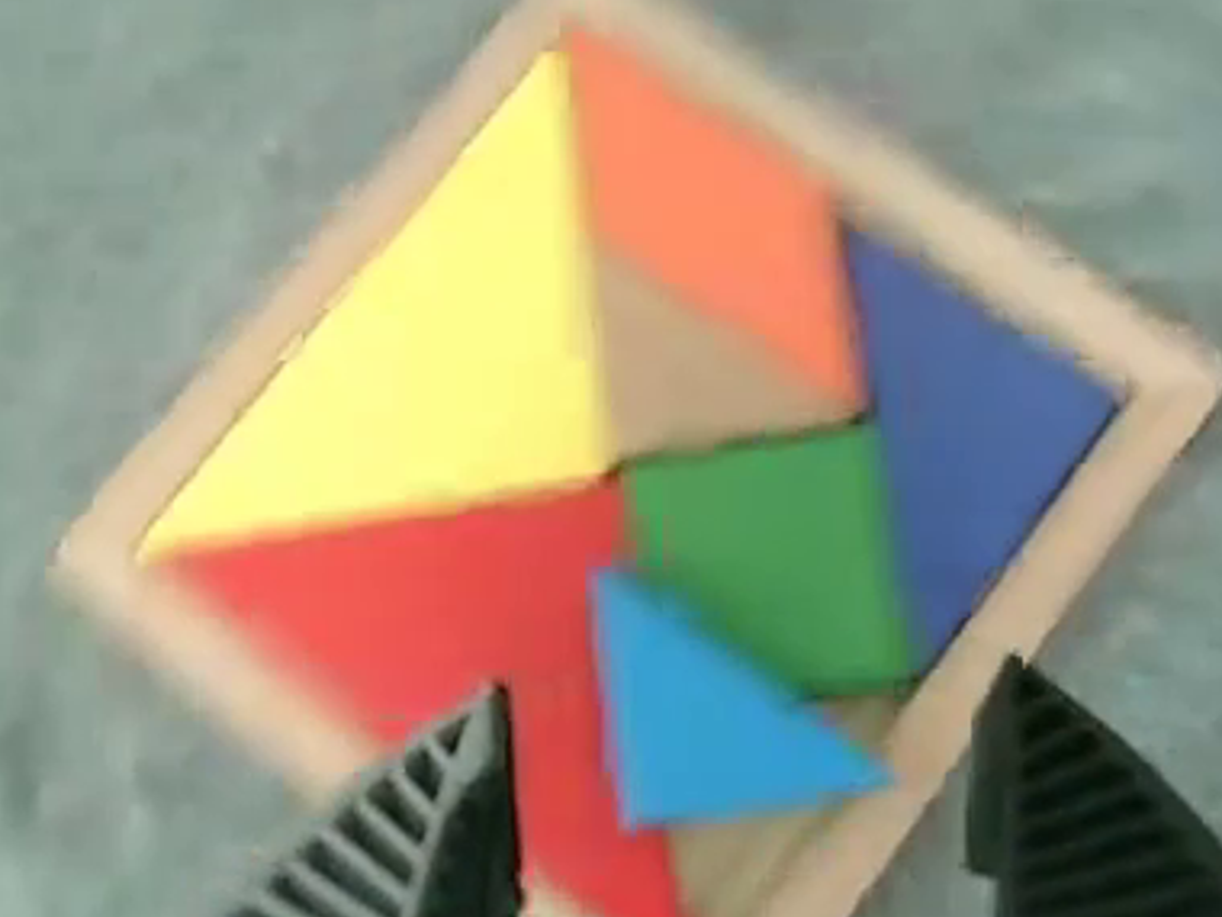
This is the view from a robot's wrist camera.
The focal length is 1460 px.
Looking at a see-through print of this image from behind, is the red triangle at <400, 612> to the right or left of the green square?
right
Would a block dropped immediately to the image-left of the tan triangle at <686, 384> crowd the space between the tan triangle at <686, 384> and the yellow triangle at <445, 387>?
yes
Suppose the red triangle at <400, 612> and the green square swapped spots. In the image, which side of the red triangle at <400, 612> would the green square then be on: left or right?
left
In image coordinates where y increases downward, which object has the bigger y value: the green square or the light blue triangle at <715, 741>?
the light blue triangle
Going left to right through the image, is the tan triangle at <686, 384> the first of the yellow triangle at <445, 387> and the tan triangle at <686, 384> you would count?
no
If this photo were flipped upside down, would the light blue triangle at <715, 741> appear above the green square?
yes
